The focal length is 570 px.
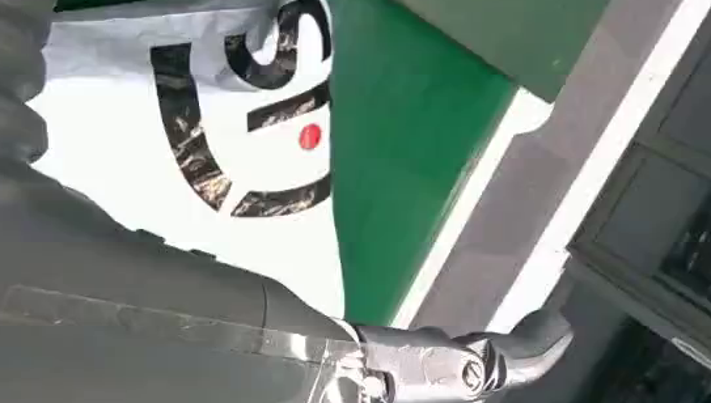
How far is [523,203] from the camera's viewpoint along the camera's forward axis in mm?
2229

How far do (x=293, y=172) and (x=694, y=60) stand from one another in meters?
2.579

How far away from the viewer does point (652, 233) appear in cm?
254.6

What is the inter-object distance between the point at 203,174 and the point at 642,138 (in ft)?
8.458

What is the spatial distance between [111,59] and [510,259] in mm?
2275

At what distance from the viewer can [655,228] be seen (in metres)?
2.544

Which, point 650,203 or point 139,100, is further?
point 650,203

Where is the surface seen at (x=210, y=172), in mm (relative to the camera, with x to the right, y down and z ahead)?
(-89, -18, 370)

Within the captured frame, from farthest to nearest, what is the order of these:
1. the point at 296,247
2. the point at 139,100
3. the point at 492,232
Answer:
1. the point at 492,232
2. the point at 296,247
3. the point at 139,100

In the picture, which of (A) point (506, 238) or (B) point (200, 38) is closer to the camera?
(B) point (200, 38)

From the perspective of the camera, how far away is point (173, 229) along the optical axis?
0.376 metres

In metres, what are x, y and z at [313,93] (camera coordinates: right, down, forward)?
(-0.027, -0.072, 0.385)

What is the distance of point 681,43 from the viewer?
2282 millimetres

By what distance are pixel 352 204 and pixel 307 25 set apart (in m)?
0.226

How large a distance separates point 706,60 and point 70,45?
2.763m

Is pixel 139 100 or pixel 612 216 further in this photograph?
pixel 612 216

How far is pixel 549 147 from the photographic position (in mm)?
2142

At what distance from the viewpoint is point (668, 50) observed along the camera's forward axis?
226.1 centimetres

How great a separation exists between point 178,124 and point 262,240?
0.116 metres

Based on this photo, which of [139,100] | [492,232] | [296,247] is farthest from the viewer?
[492,232]

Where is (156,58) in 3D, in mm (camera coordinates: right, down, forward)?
(-108, -79, 328)

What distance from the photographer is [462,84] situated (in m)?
0.574

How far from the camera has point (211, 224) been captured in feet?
1.289
